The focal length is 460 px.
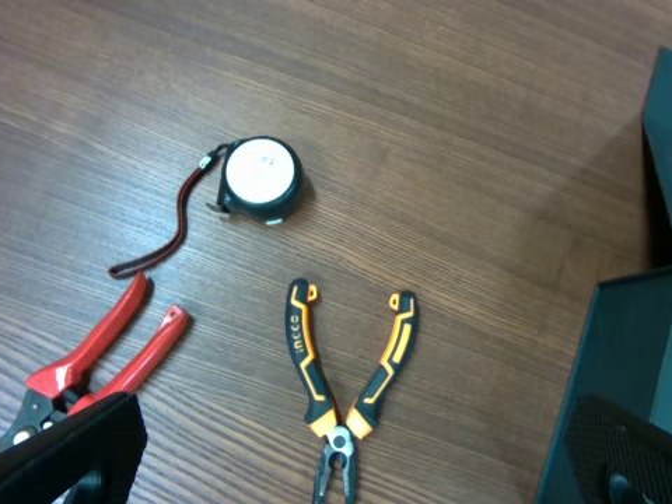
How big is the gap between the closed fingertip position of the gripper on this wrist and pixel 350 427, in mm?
213

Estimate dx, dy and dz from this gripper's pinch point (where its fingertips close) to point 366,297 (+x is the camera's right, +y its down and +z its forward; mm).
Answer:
(18, -1, 234)

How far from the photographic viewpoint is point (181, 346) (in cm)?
31.1

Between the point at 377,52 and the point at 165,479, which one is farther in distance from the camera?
the point at 377,52

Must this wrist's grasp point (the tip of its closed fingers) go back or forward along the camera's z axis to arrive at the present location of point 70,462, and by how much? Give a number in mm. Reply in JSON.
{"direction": "back", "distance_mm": 21}

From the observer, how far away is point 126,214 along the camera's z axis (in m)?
0.33

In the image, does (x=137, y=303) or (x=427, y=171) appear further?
(x=427, y=171)

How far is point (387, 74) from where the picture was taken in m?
0.37

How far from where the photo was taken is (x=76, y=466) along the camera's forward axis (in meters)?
0.07

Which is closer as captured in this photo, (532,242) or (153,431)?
(153,431)

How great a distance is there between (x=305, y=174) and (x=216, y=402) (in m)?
0.17

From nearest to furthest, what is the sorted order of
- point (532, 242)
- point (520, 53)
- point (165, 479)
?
1. point (165, 479)
2. point (532, 242)
3. point (520, 53)

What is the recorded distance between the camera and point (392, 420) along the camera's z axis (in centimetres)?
31.3

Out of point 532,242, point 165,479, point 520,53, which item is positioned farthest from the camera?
point 520,53

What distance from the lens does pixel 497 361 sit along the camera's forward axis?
328 mm

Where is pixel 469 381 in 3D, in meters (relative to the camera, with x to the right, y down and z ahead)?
(0.097, 0.094, 0.323)

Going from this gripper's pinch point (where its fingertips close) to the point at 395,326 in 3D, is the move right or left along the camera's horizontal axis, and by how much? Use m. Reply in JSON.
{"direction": "right", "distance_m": 0.037}

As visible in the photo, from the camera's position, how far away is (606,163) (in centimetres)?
37.1

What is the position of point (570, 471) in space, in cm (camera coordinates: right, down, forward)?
(15.7, 14.6, 29.2)

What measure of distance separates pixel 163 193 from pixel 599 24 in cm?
40.7

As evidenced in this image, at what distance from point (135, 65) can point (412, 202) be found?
23.4cm

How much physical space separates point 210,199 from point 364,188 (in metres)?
0.11

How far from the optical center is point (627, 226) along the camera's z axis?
361mm

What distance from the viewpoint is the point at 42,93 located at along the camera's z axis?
0.34 m

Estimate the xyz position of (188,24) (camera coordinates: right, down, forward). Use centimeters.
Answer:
(-11.5, -17.8, 36.0)

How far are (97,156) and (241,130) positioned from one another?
0.10 metres

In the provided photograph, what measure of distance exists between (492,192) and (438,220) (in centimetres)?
5.1
